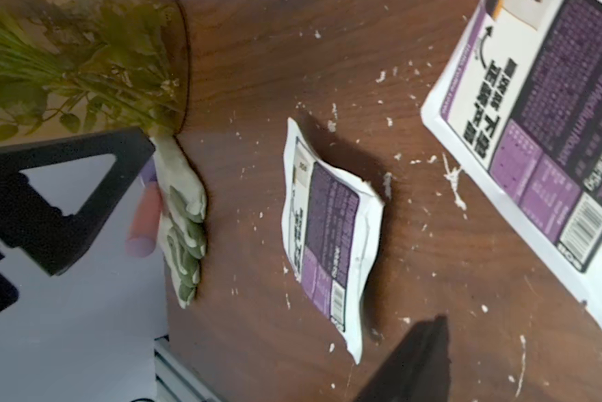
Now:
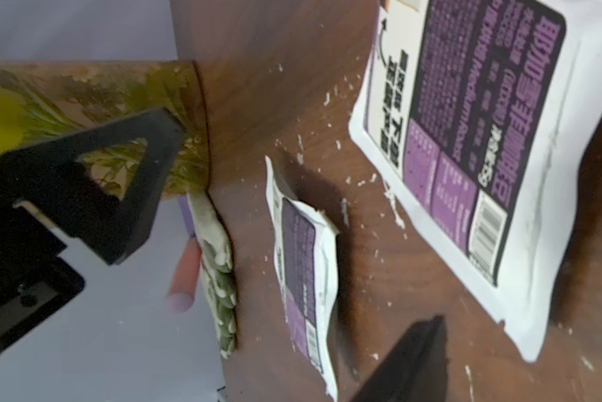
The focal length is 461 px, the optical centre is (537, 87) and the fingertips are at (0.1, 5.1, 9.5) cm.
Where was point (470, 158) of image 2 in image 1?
[578, 165]
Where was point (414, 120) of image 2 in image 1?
[515, 121]
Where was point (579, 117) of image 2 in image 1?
out of view
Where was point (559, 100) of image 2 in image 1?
out of view
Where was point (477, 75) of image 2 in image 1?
[599, 98]
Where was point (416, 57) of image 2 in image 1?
[528, 68]
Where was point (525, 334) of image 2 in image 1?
out of view
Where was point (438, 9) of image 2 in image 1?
[561, 34]
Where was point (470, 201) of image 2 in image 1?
[571, 199]
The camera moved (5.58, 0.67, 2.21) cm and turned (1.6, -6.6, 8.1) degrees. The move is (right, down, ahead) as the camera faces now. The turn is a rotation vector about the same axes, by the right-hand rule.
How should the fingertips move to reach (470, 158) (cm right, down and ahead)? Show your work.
In image 1: (578, 165)
Lens distortion: small
With the camera's turn undone = (578, 165) rotated by (-1.6, 6.6, -8.1) degrees = (644, 169)
Shift in x = 644 - 470 = 174 px
Pixels from centre = 644 - 537 = 107 px
Depth = (focal length * move right - pixels from centre * move ahead) / shift = (461 * 5.58 - 107 * 2.21) / 174 = (2572.38 - 236.47) / 174 = 2335.91 / 174 = 13.4 cm
Right of the camera ≈ -1.9 cm
Down from the camera ≈ 1.9 cm
Offset = (right, down, depth) - fingertips = (-1.9, 1.9, 13.4) - (0.1, 5.1, 9.5) = (-2.0, -3.2, 3.9) cm
Would closing now pinch that exact spot? no
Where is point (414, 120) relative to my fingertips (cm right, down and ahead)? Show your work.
In image 1: (515, 121)
Lens distortion: small
With the camera's turn undone = (515, 121) rotated by (-1.6, 6.6, -8.1) degrees = (574, 133)
Shift in x = 574 - 414 = 160 px
Pixels from centre = 574 - 537 = 37 px
Depth = (focal length * move right - pixels from centre * move ahead) / shift = (461 * 5.58 - 37 * 2.21) / 160 = (2572.38 - 81.77) / 160 = 2490.61 / 160 = 15.6 cm
Right of the camera = (x - centre x) * depth / focal length = (414 - 537) * 15.6 / 461 = -4.2 cm
Down from the camera = (y - centre y) * depth / focal length = (120 - 87) * 15.6 / 461 = 1.1 cm
Offset = (right, down, depth) - fingertips = (-4.2, 1.1, 15.6) - (0.1, 5.1, 9.5) = (-4.3, -4.0, 6.1) cm
Would closing now pinch that exact spot? no
